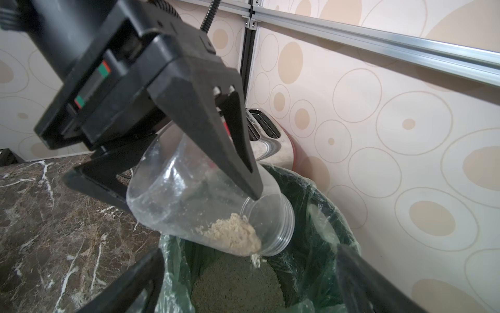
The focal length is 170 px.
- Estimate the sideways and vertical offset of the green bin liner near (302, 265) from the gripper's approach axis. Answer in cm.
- 8.5 cm right; 18.5 cm down
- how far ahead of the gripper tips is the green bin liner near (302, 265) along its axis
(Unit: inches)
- Roughly 4.6 in
